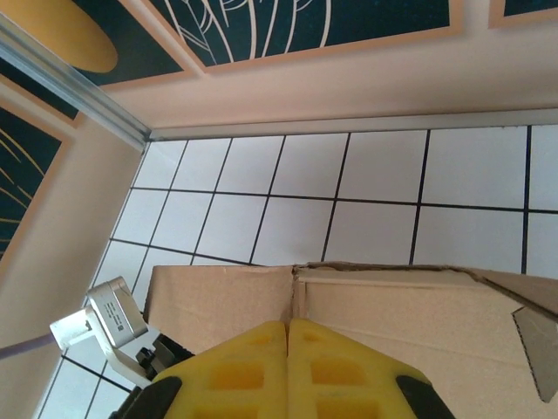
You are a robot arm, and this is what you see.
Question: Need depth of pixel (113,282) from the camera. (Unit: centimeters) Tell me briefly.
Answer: 22.4 centimetres, roughly.

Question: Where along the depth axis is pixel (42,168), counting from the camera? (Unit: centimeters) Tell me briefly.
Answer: It's about 57.6 centimetres away.

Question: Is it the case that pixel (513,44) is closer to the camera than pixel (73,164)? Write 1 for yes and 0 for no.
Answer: 1

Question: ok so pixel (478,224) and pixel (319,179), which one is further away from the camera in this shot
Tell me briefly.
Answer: Pixel (319,179).

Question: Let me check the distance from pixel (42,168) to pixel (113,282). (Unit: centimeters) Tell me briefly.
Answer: ~47.2 centimetres

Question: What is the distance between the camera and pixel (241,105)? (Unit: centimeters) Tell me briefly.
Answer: Somewhere near 53.7 centimetres.

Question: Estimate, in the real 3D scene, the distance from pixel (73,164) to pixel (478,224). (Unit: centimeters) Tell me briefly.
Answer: Around 64.2 centimetres, point to point.

